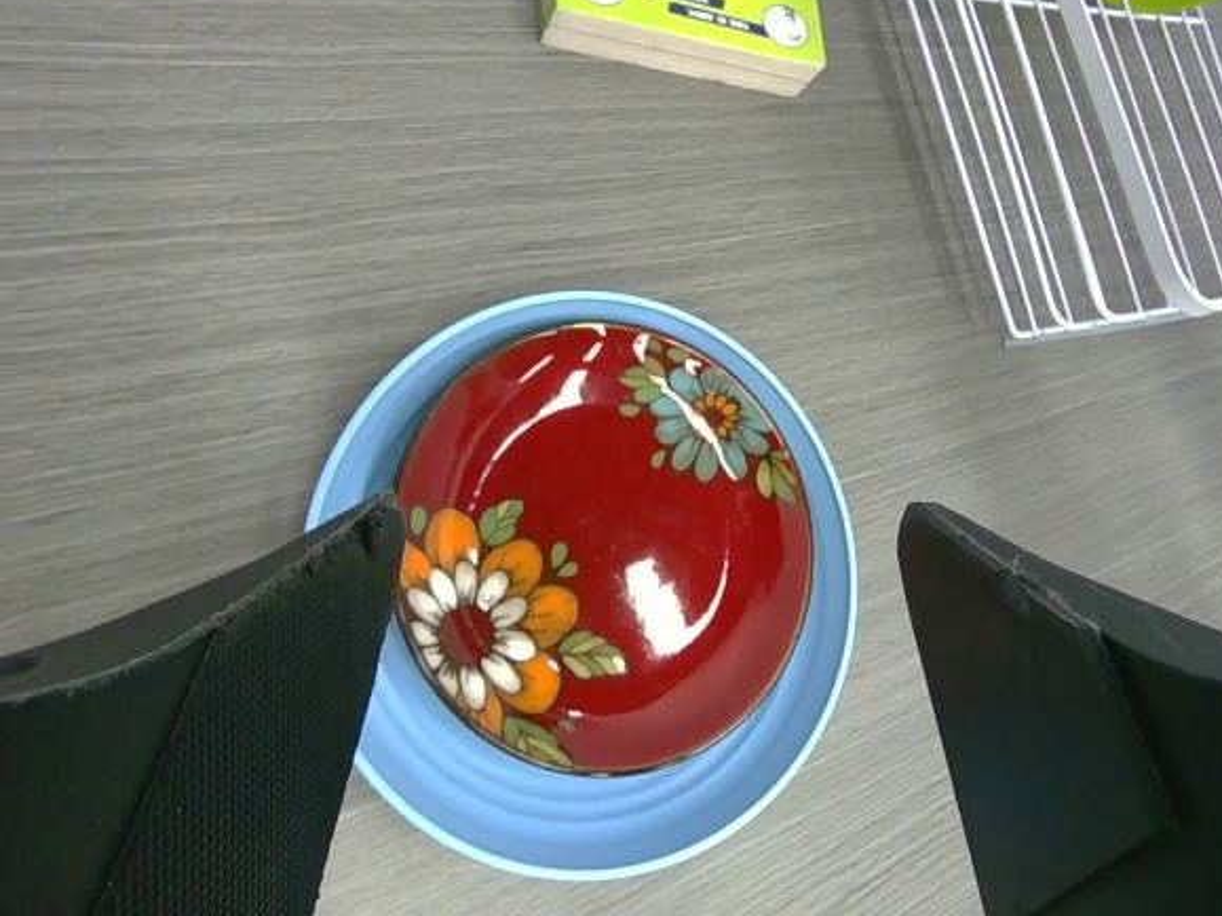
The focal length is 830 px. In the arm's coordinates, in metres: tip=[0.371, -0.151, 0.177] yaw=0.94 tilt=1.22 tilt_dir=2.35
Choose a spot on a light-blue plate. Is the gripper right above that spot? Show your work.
Light-blue plate: pixel (528, 819)
Where the gripper would land: (490, 592)
Gap right in the picture ≈ 0.017 m
Gap up in the picture ≈ -0.071 m
Picture right, in the arm's axes = (cos(yaw), sin(yaw)) = (cos(0.94), sin(0.94)) = (0.590, 0.808)
Picture up, in the arm's axes = (-sin(yaw), cos(yaw)) = (-0.808, 0.590)
Move = gap right × picture right + gap up × picture up = 0.017 × (0.590, 0.808) + (-0.071) × (-0.808, 0.590) = (0.067, -0.028) m
New position = tip + move = (0.371, -0.151) + (0.067, -0.028) = (0.438, -0.179) m
Distance to move = √(0.067² + (-0.028)²) = 0.073 m
Lined up (within 0.02 m)? 0.073 ≥ 0.02, so no
